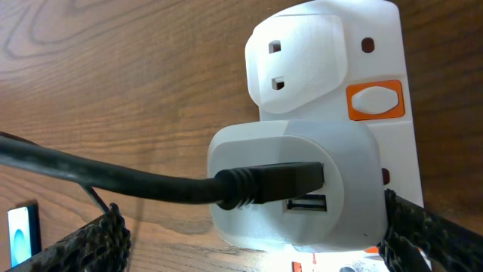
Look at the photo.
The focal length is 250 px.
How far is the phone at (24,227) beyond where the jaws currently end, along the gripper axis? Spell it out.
Sixteen centimetres.
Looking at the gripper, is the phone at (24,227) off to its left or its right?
Left.
